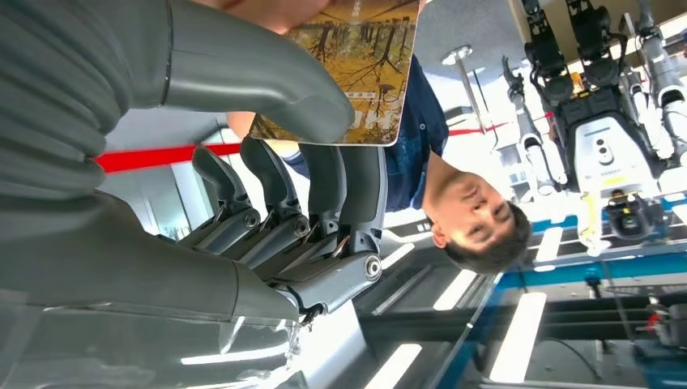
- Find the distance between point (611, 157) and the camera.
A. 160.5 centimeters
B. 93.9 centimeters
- A
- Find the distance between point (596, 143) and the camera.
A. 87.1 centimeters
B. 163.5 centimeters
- B
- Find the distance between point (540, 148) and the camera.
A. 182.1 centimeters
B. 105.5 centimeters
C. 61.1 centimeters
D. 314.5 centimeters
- A
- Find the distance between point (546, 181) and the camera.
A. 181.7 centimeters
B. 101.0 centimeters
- A
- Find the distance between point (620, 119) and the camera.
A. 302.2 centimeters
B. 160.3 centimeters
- B
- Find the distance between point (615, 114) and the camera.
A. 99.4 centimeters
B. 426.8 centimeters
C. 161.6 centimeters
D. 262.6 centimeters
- C
